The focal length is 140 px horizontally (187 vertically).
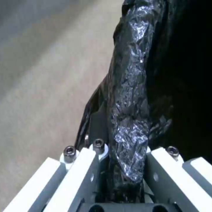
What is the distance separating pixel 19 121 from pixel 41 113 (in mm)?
62

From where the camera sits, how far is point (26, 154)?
1.252 ft

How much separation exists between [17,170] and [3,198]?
0.054 meters

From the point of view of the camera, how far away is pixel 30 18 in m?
0.497

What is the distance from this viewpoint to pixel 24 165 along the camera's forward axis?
0.369 metres

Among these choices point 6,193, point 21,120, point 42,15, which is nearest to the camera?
point 6,193

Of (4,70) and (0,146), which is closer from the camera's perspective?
(0,146)

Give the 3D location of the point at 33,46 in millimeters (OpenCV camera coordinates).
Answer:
(-270, -167, 524)

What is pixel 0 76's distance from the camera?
0.459 metres

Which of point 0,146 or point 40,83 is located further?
point 40,83

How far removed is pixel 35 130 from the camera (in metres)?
0.412

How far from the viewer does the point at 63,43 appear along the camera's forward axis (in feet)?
1.817

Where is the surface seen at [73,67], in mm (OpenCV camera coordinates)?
(-121, -105, 525)

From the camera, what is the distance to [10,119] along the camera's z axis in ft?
1.347

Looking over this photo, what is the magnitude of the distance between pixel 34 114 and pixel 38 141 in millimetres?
70

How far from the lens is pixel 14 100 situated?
43.6 cm

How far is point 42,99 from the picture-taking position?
0.455 m

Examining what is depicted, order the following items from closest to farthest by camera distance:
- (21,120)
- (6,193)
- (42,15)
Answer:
(6,193), (21,120), (42,15)

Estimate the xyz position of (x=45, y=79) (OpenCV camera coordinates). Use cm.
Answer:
(-20.7, -6.8, 48.7)

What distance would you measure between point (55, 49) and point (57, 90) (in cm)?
13.8

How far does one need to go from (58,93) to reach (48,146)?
0.138m

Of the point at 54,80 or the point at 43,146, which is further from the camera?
the point at 54,80

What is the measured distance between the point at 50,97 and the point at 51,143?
0.120 metres
